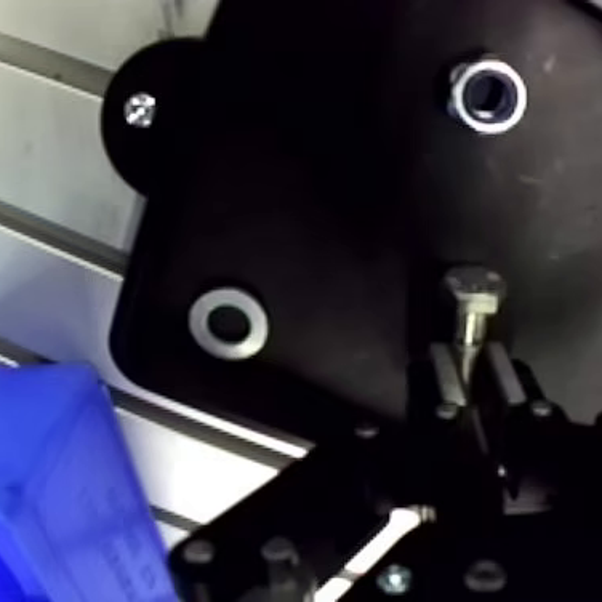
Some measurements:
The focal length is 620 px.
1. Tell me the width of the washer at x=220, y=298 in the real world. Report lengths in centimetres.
2.4 cm
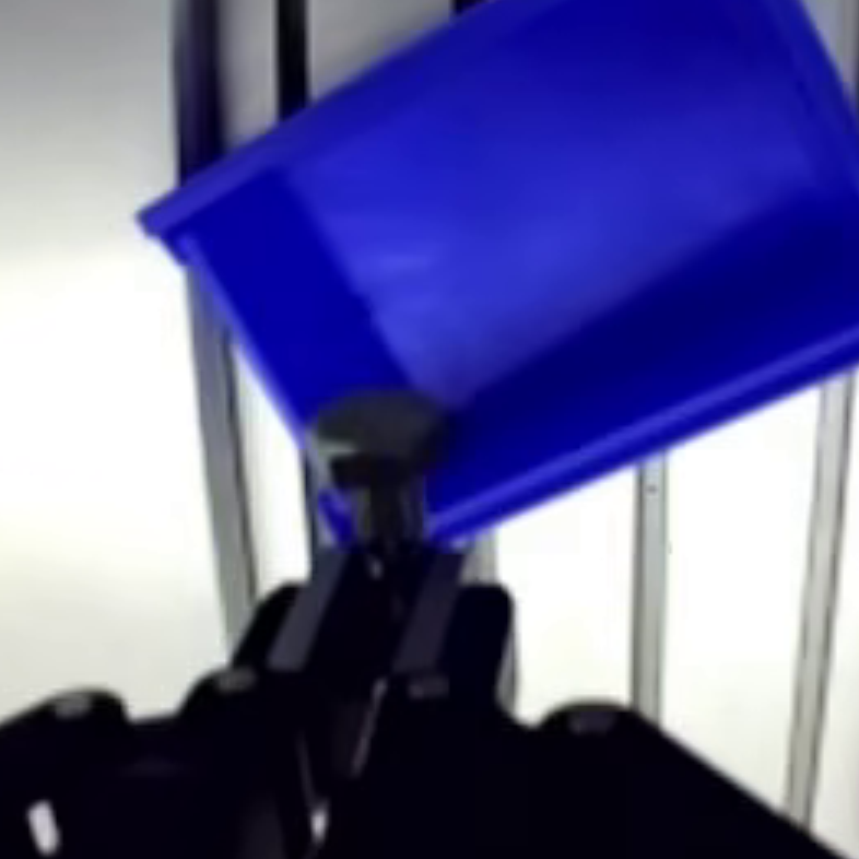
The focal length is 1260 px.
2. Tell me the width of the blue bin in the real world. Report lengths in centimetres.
10.1 cm
